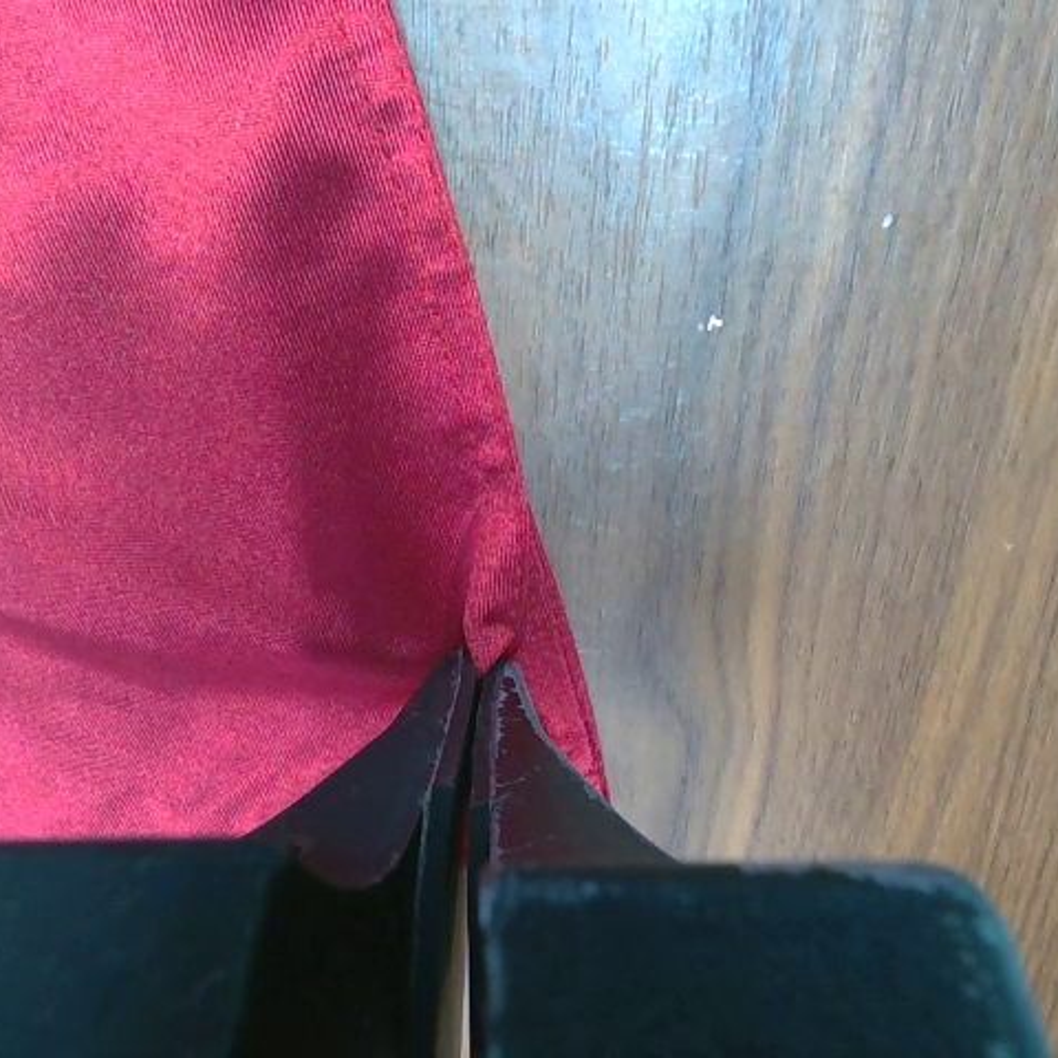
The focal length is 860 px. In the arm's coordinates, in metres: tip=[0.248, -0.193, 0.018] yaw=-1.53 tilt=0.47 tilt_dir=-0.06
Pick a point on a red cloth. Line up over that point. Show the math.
Red cloth: pixel (168, 497)
Going straight down, the gripper lands at: (479, 658)
Error right in the image: about -0.050 m
Error up in the image: about 0.032 m
Image right, in the arm's axes = (cos(yaw), sin(yaw)) = (cos(-1.53), sin(-1.53)) = (0.041, -0.999)
Image up, in the arm's axes = (-sin(yaw), cos(yaw)) = (0.999, 0.041)
Move = error right * image right + error up * image up = -0.050 * (0.041, -0.999) + 0.032 * (0.999, 0.041) = (0.030, 0.051) m
Target = tip + move = (0.248, -0.193) + (0.030, 0.051) = (0.278, -0.142) m
Distance to move = sqrt(0.030^2 + 0.051^2) = 0.059 m
Lined up before the move (within 0.02 m)? 0.059 >= 0.02, so no
